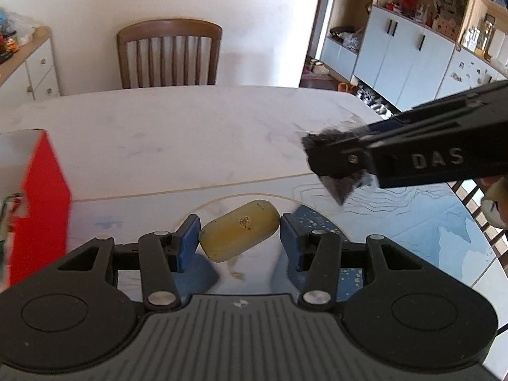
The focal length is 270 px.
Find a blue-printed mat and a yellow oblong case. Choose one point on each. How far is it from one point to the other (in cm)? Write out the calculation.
Blue-printed mat: pixel (419, 222), depth ≈ 35.0 cm
Yellow oblong case: pixel (240, 230), depth ≈ 14.0 cm
Gap across the image ≈ 30.1 cm
Depth gap = 35.0 - 14.0 = 21.0 cm
Distance = √(gap across the image² + depth gap²) = √(30.1² + 21.0²) = 36.7 cm
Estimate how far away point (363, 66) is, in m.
2.407
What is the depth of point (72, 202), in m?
0.303
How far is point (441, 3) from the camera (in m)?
1.572
